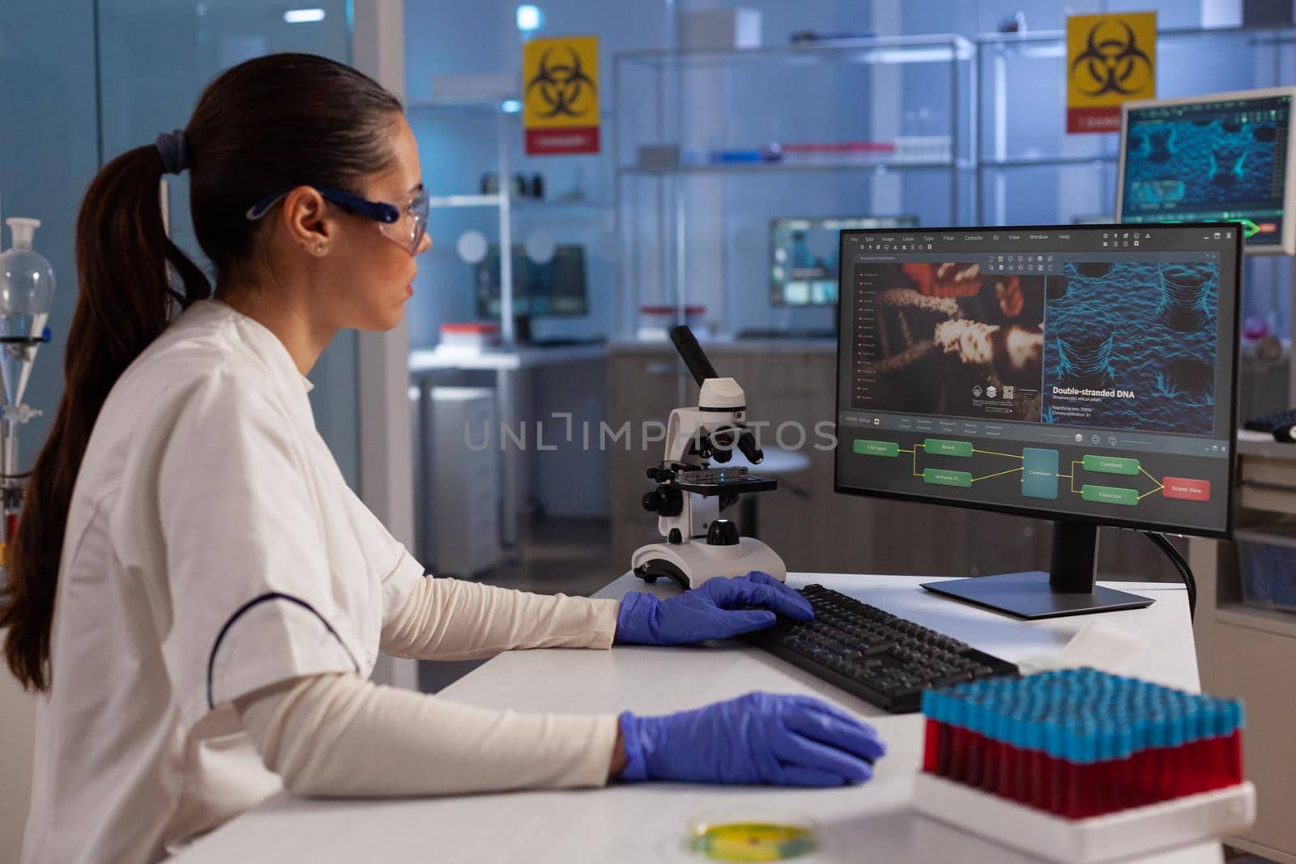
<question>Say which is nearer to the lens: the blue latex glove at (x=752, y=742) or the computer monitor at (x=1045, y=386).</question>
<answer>Looks like the blue latex glove.</answer>
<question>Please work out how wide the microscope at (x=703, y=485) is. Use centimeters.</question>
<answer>The microscope at (x=703, y=485): about 14 cm.</answer>
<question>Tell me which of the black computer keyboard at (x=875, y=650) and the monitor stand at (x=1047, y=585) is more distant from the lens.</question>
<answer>I'd go with the monitor stand.</answer>
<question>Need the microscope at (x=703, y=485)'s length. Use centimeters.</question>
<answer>Somewhere around 28 cm.</answer>
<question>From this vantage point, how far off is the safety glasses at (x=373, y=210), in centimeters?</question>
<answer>Looks like 174 cm.</answer>
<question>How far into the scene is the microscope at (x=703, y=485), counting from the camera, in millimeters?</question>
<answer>It's about 2127 mm away.</answer>
